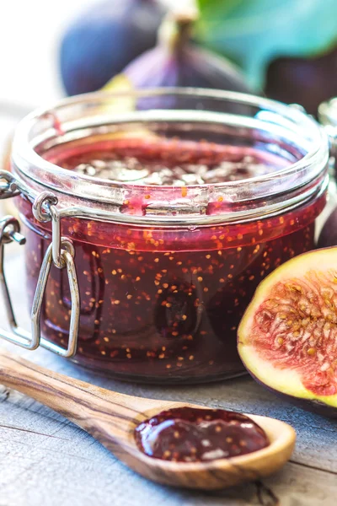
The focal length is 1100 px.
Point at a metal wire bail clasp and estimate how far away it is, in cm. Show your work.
Position in the image: (60, 261)
Edge pixels: (48, 191), (61, 355)
Size in pixels = √((61 − 48)² + (355 − 191)²) = 165 px
Actual size ≈ 4.6 cm
Distance = focal length × actual size / size in pixels = 1100 × 4.6 / 165 = 30.7 cm
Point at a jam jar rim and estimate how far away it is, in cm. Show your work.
Position in the image: (113, 212)
Edge pixels: (14, 164), (328, 158)
Size in pixels = √((328 − 14)² + (164 − 158)²) = 314 px
Actual size ≈ 9.5 cm
Distance = focal length × actual size / size in pixels = 1100 × 9.5 / 314 = 33.3 cm
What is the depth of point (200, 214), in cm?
31.1
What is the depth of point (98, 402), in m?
0.31
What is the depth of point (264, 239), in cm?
32.1
